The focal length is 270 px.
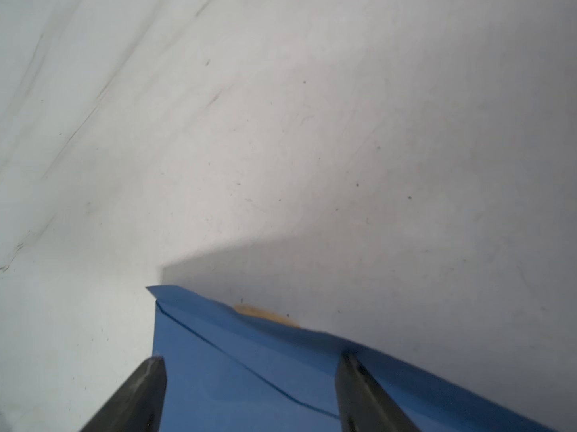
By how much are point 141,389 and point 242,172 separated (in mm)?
104

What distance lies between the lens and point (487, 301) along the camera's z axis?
0.10 meters

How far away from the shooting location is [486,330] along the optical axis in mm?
103

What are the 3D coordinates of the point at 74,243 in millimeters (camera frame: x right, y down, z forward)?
(-207, 25, 231)

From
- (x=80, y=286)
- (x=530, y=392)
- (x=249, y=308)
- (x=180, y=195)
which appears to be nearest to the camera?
(x=530, y=392)

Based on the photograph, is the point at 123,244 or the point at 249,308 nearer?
the point at 249,308

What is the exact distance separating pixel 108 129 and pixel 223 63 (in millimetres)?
125

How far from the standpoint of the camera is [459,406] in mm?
105

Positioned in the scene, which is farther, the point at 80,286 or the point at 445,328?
the point at 80,286

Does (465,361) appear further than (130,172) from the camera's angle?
No

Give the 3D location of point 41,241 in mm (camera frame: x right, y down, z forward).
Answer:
(-281, 27, 267)

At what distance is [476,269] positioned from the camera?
0.342 ft

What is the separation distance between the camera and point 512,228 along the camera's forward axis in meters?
0.10

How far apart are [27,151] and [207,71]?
294 millimetres

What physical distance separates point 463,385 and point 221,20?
19.9 centimetres

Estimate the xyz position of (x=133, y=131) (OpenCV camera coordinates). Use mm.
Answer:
(-118, -60, 189)

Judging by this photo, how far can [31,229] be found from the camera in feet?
0.91

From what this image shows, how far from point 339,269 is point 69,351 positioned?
0.945 feet

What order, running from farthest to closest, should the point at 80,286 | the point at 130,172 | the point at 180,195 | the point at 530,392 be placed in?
1. the point at 80,286
2. the point at 130,172
3. the point at 180,195
4. the point at 530,392

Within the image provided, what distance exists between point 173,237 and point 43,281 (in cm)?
22.6

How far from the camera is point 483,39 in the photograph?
0.10m

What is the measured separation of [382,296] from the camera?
0.384 ft

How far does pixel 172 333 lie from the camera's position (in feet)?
0.56
